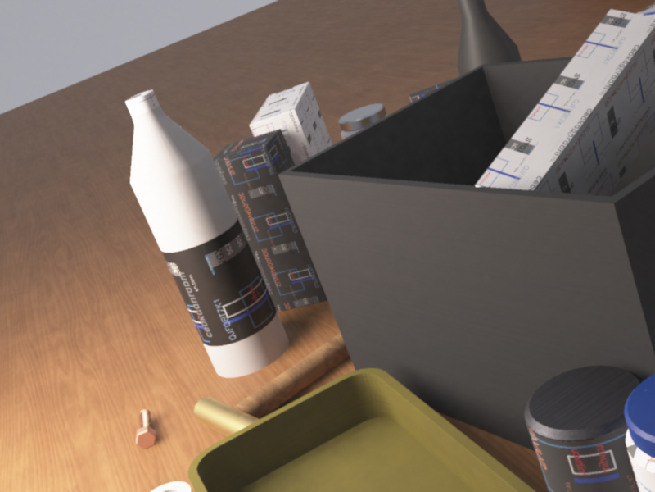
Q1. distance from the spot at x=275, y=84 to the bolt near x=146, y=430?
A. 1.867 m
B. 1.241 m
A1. A

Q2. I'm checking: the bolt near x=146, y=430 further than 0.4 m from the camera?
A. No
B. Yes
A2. B

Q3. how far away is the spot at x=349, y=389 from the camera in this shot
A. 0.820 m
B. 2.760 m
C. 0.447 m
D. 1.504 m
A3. A

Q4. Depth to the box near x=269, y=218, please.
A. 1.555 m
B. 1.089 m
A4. B

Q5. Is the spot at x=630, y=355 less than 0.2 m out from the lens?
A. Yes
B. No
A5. B

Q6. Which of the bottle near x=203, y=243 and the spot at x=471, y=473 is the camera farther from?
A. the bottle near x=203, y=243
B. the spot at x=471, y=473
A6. A

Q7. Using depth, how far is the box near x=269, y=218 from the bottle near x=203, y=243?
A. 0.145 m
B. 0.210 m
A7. A

